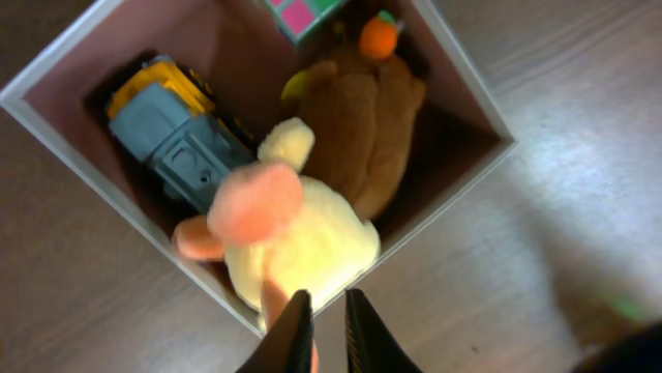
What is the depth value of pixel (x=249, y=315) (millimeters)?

Roughly 216 millimeters from the viewpoint.

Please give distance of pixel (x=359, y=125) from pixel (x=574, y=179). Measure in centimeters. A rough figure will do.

Close to 25 centimeters.

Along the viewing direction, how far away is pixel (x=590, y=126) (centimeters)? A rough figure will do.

Around 30 centimeters.

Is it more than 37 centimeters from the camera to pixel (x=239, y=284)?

no

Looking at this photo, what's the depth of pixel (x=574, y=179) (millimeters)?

307 millimeters, roughly.

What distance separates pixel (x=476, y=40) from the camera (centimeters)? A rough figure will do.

Roughly 27 centimeters.

